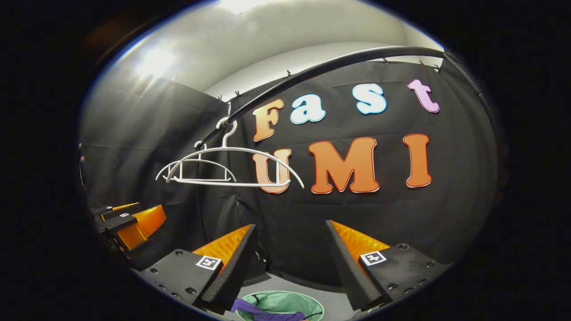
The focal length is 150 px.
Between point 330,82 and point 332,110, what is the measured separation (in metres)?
0.263

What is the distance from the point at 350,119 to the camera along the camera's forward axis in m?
0.688

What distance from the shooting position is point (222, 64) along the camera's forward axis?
4.944ft

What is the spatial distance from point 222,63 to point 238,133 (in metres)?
1.664

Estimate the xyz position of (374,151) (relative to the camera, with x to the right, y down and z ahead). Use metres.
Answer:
(0.434, -0.068, 0.615)

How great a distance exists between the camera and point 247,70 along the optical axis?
1.640 meters

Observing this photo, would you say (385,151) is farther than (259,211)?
No

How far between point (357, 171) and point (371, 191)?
0.421 ft

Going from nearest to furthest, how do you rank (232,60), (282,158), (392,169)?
(392,169), (282,158), (232,60)

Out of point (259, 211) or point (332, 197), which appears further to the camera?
point (259, 211)

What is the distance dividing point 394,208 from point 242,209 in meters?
0.966

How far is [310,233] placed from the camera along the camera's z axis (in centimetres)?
70.2

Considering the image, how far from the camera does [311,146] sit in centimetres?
77.2

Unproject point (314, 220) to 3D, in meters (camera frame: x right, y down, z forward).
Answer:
(0.147, 0.345, 0.703)

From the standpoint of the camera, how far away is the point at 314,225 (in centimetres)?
69.7

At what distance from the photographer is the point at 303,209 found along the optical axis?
744 millimetres

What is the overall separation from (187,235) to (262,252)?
21.66 inches

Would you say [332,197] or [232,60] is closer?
[332,197]

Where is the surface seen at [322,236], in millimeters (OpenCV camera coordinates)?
(190, 450, 667)

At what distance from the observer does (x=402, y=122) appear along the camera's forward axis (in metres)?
0.554

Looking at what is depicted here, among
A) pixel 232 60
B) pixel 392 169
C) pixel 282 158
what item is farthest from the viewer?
pixel 232 60

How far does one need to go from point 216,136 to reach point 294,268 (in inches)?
47.77

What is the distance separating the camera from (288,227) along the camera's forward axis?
77.3cm
